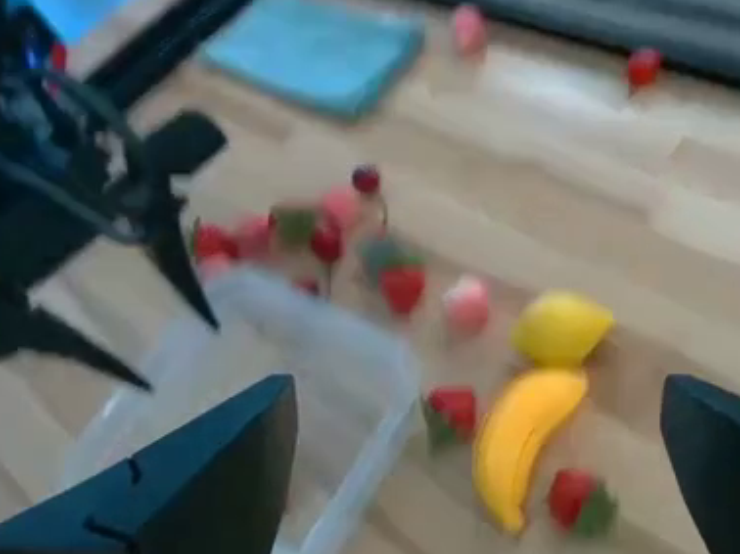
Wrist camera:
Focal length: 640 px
From the camera's perspective, should a hand pushing the strawberry at pixel (582,502) sideways away from the gripper start on its left or right side?
[A] right [B] left

[B]

From the camera's view, if a tape measure were pulled out from the strawberry at pixel (582,502) to reach the gripper, which way would it extend, right or left?
[A] left [B] right

[A]

